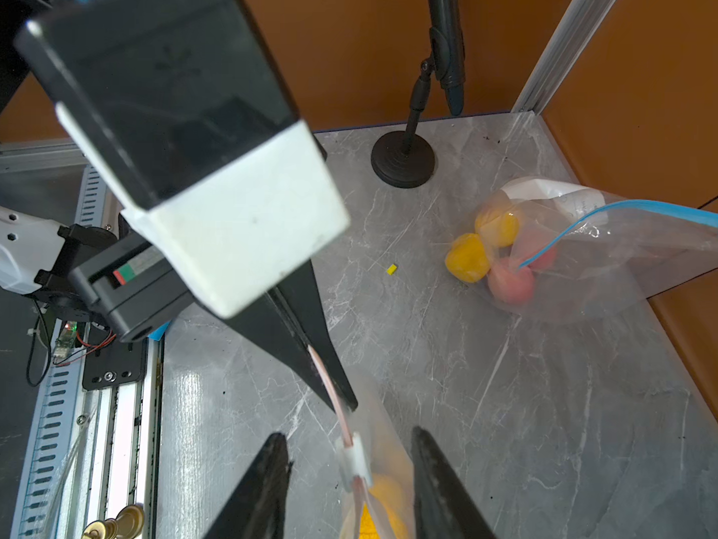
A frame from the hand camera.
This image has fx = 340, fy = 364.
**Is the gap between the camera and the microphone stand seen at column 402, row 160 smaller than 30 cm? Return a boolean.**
False

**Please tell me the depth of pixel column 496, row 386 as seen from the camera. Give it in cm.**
About 46.2 cm.

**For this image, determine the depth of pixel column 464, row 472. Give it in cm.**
About 41.8 cm.

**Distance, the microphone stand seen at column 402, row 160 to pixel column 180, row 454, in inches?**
About 20.2 in.

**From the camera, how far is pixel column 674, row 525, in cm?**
About 41.7 cm.

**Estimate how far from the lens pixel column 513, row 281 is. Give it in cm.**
About 46.7 cm.

